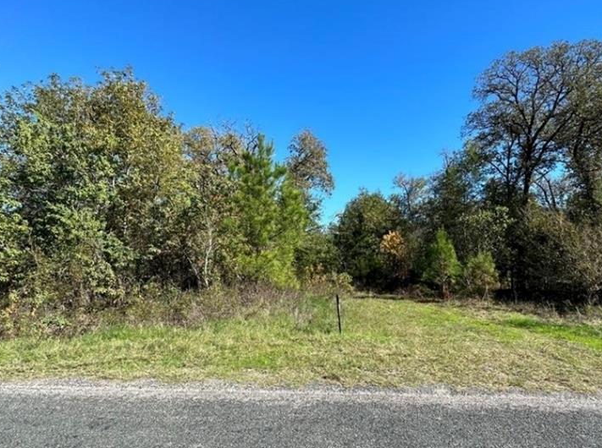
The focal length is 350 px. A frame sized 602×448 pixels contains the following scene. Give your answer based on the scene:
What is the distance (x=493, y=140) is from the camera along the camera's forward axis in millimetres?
19402

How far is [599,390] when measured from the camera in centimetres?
338

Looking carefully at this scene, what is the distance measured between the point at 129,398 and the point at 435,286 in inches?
690

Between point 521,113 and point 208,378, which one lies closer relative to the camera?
point 208,378

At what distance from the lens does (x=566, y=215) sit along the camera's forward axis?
48.8ft

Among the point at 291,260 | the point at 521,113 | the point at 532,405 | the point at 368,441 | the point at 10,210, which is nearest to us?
the point at 368,441

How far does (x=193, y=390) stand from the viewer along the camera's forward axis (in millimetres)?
3763

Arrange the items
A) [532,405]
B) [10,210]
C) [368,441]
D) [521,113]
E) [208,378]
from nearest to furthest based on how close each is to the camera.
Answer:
[368,441] < [532,405] < [208,378] < [10,210] < [521,113]

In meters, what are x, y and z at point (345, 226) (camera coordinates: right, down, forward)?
(3.33, 0.27, 25.83)

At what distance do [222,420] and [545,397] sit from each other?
10.3ft

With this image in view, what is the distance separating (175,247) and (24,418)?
23.1 ft

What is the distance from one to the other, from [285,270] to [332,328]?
3887 mm

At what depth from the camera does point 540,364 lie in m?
4.32

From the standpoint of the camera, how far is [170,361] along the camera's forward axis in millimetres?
4820

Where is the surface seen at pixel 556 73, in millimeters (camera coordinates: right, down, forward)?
(12063, -7038, 16272)

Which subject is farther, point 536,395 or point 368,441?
point 536,395

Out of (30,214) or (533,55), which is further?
(533,55)

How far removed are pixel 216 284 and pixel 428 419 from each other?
7530 millimetres

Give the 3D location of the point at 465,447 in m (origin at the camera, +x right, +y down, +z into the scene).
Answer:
(1.20, 1.64, 2.40)

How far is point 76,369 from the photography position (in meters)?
4.61

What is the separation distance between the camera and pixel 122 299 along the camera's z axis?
8493 mm

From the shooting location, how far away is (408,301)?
16.6 meters

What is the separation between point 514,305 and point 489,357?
10.8 metres
